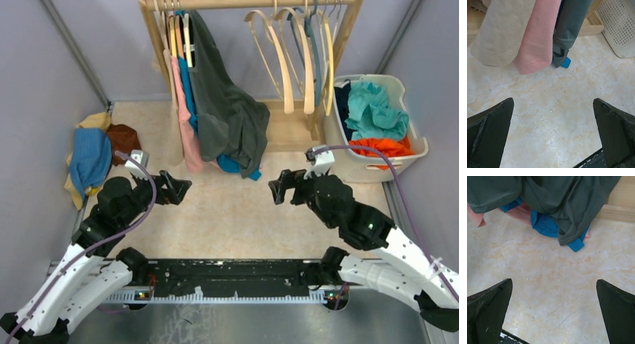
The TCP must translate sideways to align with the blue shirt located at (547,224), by 3 centimetres to the left.
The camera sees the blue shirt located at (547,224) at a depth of 44 centimetres.
